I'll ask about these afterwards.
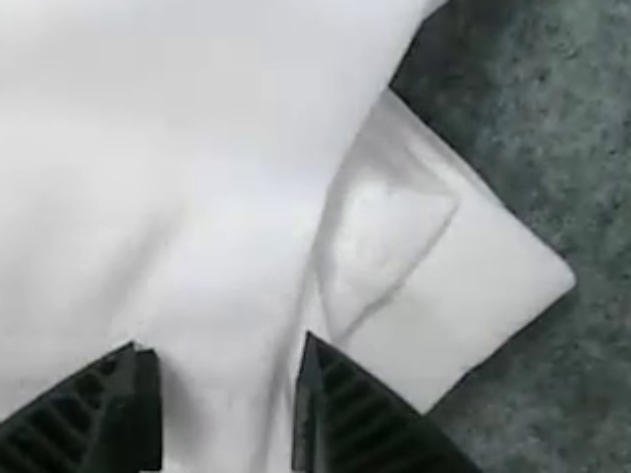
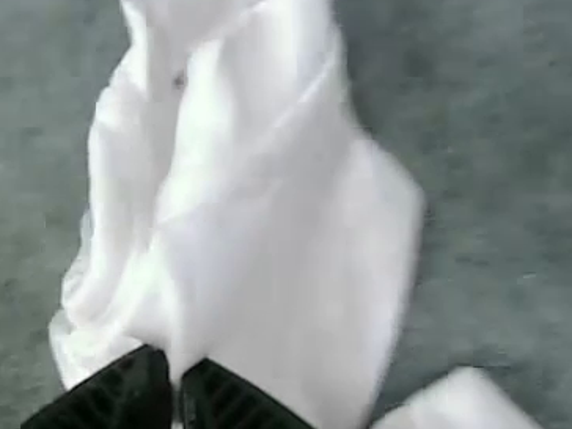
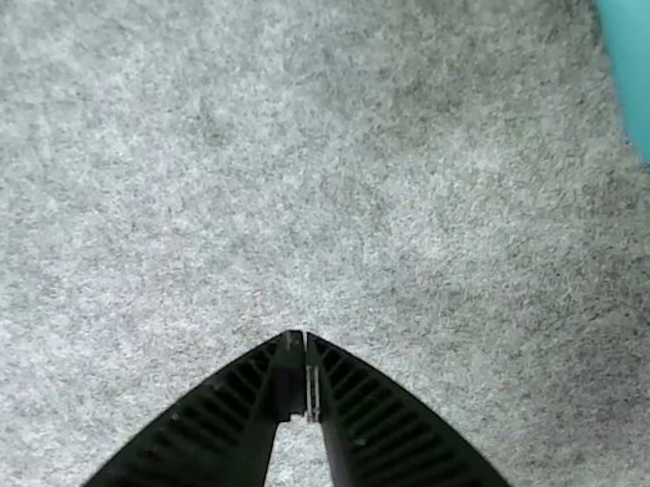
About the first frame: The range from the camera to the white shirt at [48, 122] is 136 millimetres.
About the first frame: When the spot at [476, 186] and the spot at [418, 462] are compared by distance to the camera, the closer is the spot at [418, 462].
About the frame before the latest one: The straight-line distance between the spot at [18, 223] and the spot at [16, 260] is 11 millimetres.
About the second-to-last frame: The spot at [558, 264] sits 208 millimetres from the camera.
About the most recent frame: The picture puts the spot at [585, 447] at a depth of 214 millimetres.
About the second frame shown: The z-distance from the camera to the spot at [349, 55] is 192 millimetres.
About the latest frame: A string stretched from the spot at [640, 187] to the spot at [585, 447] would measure 105 millimetres.
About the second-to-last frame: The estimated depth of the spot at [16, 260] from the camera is 204 millimetres.
